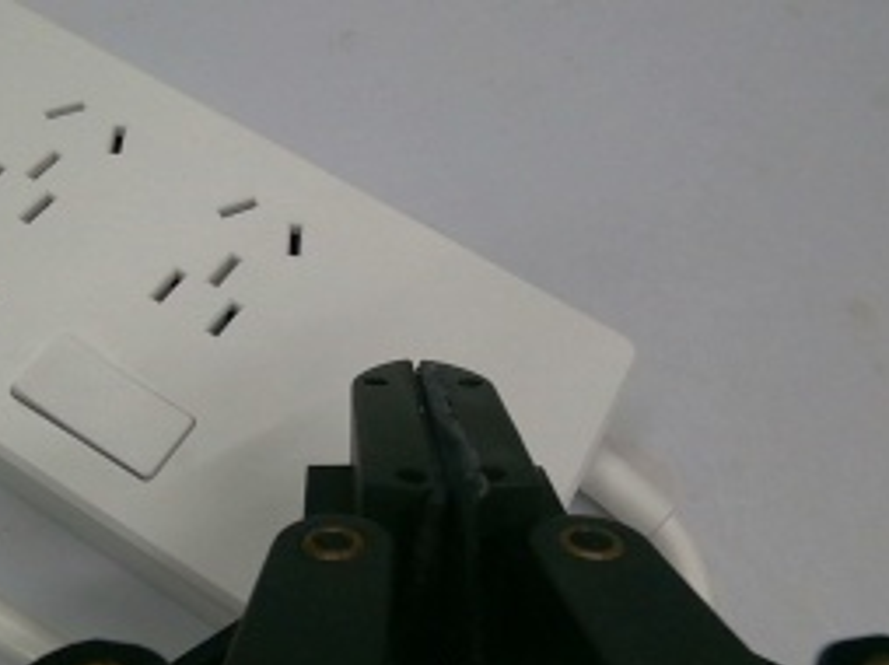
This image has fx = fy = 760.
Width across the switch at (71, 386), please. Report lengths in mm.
13 millimetres
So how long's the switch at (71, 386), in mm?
28 millimetres
